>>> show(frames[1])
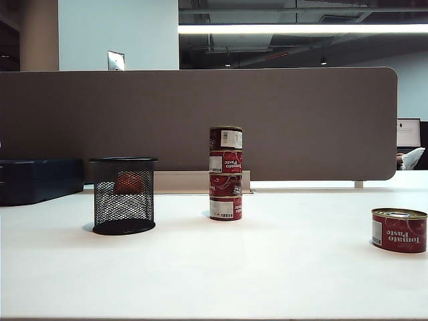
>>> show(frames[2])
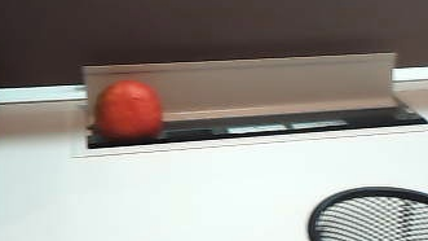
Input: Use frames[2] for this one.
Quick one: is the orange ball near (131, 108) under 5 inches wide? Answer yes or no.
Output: yes
